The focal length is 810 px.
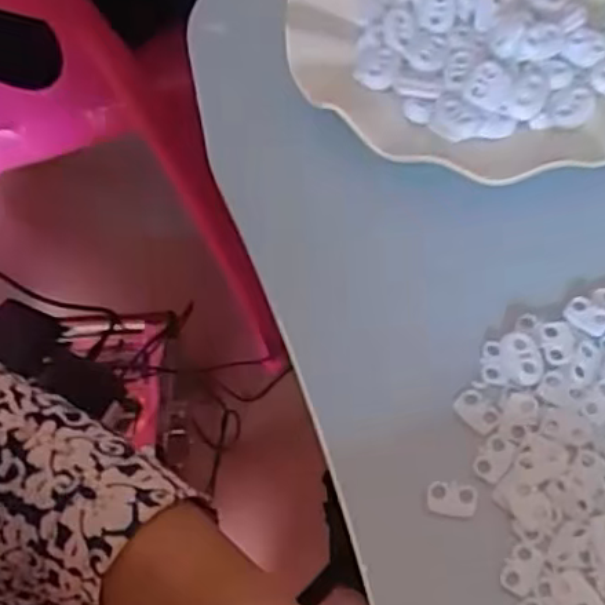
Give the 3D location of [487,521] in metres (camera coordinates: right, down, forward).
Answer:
(0.067, 0.080, 0.279)

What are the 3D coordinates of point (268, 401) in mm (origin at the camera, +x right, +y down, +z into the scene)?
(-44, 143, 1139)

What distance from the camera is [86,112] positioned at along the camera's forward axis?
843 mm

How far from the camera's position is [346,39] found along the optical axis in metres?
0.386

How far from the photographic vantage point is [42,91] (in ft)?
2.658

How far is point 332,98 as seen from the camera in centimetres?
35.4

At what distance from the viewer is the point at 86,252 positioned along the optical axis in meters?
1.469

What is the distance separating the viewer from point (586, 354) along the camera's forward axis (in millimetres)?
304

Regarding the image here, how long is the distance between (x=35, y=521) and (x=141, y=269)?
117.1 cm

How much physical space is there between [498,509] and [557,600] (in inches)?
1.51

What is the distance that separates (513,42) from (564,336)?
0.133 metres

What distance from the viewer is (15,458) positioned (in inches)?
12.13

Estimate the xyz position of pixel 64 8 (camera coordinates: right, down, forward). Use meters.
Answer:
(-0.175, -0.216, 0.675)

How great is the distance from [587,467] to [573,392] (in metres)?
0.031

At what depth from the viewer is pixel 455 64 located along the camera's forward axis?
36.2 cm

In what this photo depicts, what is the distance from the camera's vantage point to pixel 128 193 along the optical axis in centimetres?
132.8
